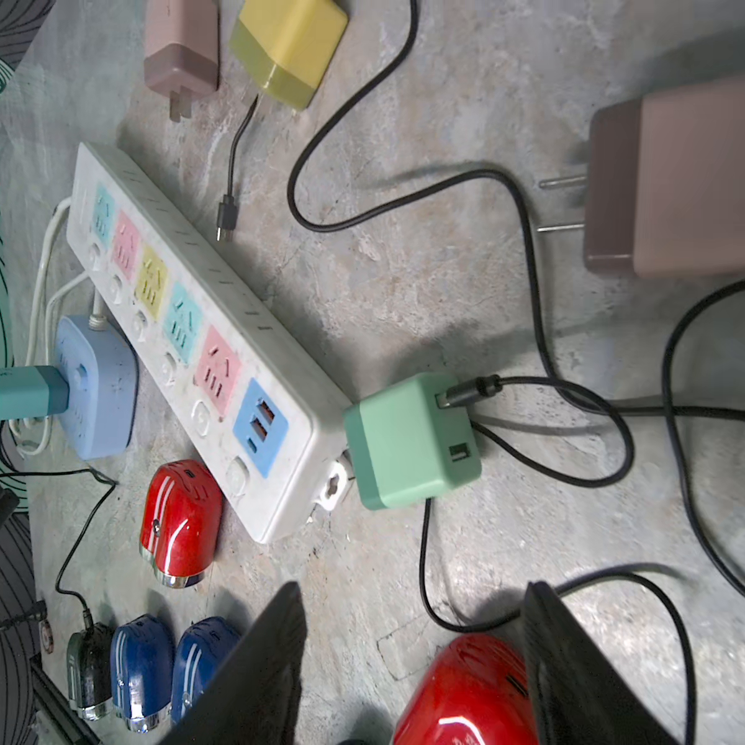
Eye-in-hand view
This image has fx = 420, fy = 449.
1. How wide is the teal adapter located at x=414, y=448 where the fingers would close on it? Answer in a sentence.
Width-wise, the teal adapter located at x=414, y=448 comes in at 49 mm.
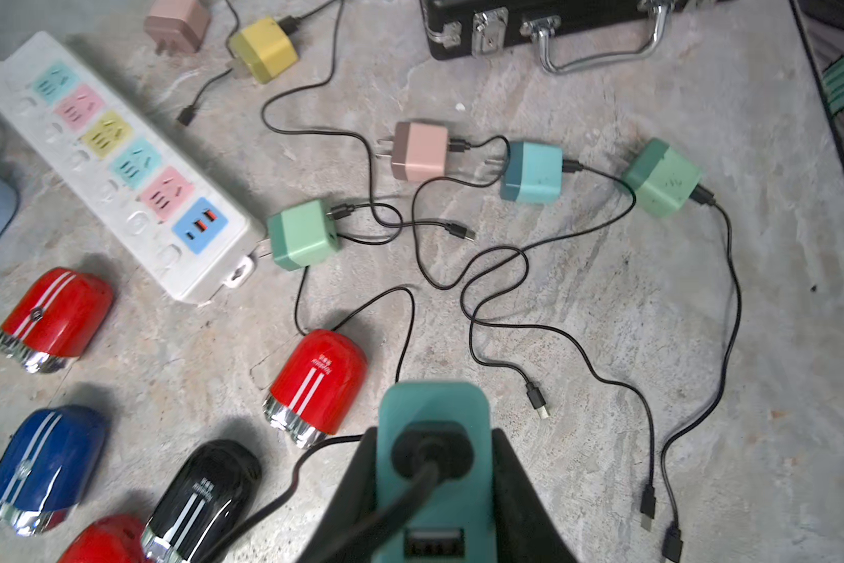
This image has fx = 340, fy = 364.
2. How wide is the teal charger located at x=534, y=172 where the fingers would close on it? Answer in a sentence.
Width-wise, the teal charger located at x=534, y=172 comes in at 44 mm.
